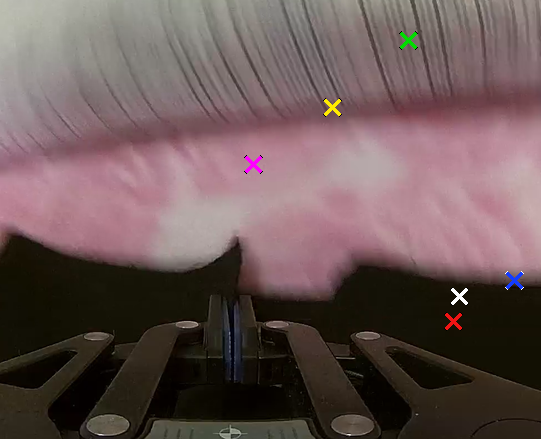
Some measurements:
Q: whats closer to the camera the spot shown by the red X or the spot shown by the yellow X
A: spot shown by the red X
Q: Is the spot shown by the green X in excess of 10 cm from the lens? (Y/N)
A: Y.
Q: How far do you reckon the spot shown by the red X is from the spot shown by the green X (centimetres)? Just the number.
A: 13.2
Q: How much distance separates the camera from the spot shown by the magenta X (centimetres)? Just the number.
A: 21.1
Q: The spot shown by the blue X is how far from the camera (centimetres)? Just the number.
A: 13.5
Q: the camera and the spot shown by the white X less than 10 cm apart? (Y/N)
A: N.
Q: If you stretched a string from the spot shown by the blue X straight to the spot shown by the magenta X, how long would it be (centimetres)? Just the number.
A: 13.6
